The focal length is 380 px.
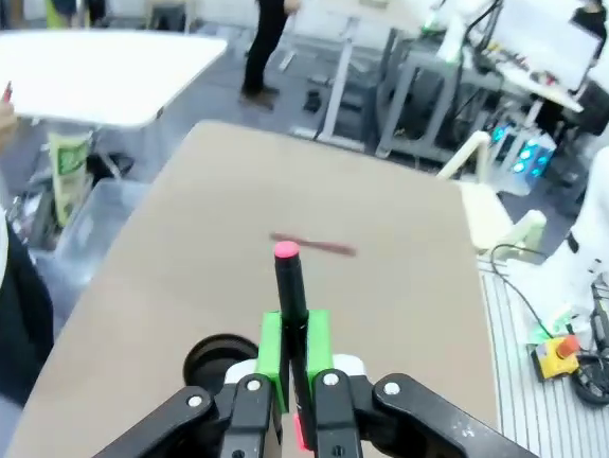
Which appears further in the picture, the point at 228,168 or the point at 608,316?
the point at 608,316

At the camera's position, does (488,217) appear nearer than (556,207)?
Yes

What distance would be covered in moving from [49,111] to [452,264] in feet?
3.11

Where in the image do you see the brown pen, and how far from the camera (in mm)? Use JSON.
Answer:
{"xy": [314, 246], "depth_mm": 609}

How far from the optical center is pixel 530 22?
6.077 ft

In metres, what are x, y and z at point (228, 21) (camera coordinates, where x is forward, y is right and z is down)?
(3.678, -0.809, -2.235)

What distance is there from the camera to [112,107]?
0.80 m

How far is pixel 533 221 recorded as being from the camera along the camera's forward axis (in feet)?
2.86

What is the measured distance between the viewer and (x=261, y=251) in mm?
583

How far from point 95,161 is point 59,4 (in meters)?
1.23

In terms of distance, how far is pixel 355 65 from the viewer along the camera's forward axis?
3.48 metres

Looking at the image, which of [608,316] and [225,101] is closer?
[608,316]

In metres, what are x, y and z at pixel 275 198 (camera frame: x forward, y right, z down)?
(0.670, -0.050, -0.053)

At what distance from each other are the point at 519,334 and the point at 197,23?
13.736ft

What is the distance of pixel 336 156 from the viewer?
31.31 inches

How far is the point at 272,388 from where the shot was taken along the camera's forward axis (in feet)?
0.38

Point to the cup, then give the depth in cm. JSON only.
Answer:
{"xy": [213, 362], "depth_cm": 36.4}

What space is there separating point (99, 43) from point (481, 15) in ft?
6.23

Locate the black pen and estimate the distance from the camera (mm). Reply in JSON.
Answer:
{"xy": [290, 282], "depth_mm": 148}

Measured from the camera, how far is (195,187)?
2.151 feet
